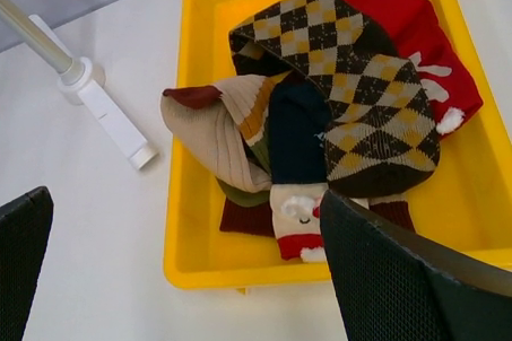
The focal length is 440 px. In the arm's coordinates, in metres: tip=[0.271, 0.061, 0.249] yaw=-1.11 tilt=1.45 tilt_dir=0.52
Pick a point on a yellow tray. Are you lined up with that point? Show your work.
Yellow tray: pixel (474, 207)
Going straight down, the gripper lands at: (321, 326)
Gap right in the picture ~ 0.122 m
Gap up in the picture ~ 0.072 m
Picture right, in the arm's axes = (cos(yaw), sin(yaw)) = (cos(-1.11), sin(-1.11)) = (0.445, -0.896)
Picture up, in the arm's axes = (-sin(yaw), cos(yaw)) = (0.896, 0.445)
Move = gap right * picture right + gap up * picture up = 0.122 * (0.445, -0.896) + 0.072 * (0.896, 0.445) = (0.119, -0.077) m
Target = tip + move = (0.271, 0.061) + (0.119, -0.077) = (0.390, -0.016) m
Length of the move = sqrt(0.119**2 + (-0.077)**2) = 0.142 m
Lined up (within 0.02 m)? 0.142 >= 0.02, so no
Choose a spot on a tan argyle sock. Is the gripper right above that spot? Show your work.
Tan argyle sock: pixel (380, 139)
Going straight down, the gripper lands at: (321, 326)
Gap right in the picture ~ 0.069 m
Gap up in the picture ~ 0.112 m
Picture right, in the arm's axes = (cos(yaw), sin(yaw)) = (cos(-1.11), sin(-1.11)) = (0.445, -0.896)
Picture up, in the arm's axes = (-sin(yaw), cos(yaw)) = (0.896, 0.445)
Move = gap right * picture right + gap up * picture up = 0.069 * (0.445, -0.896) + 0.112 * (0.896, 0.445) = (0.131, -0.012) m
Target = tip + move = (0.271, 0.061) + (0.131, -0.012) = (0.402, 0.049) m
Length of the move = sqrt(0.131**2 + (-0.012)**2) = 0.132 m
Lined up (within 0.02 m)? 0.132 >= 0.02, so no
